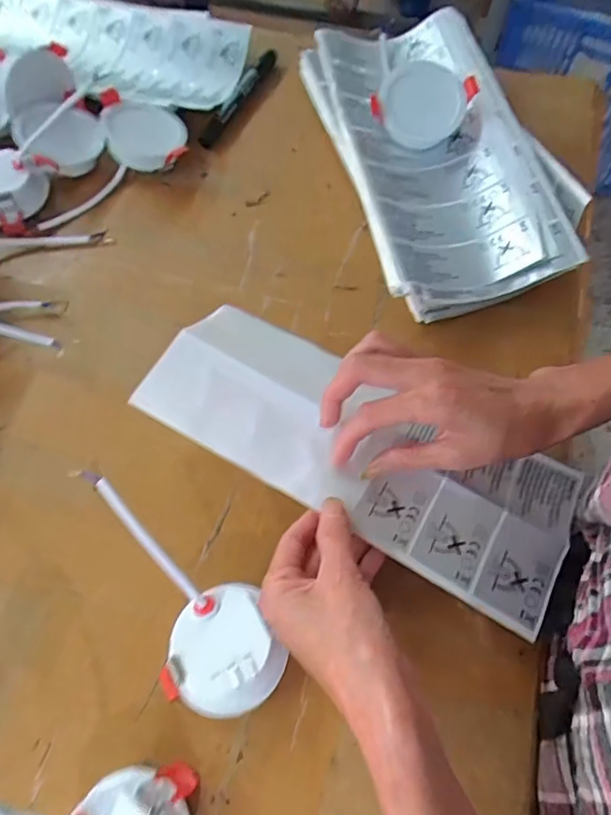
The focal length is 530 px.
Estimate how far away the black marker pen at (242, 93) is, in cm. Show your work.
Edge pixels: (275, 51), (200, 145)
Real size parallel to the image plane ~ 11.8 cm
Size in the image = sqrt((275 - 200)**2 + (145 - 51)**2) = 120 px
Depth = focal length * real size / size in the image = 530 * 11.8 / 120 = 52.1 cm
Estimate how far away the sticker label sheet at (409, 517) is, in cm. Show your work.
Edge pixels: (176, 336), (561, 566)
Real size parallel to the image plane ~ 30.9 cm
Size in the image = sqrt((561 - 176)**2 + (566 - 336)**2) = 448 px
Depth = focal length * real size / size in the image = 530 * 30.9 / 448 = 36.6 cm
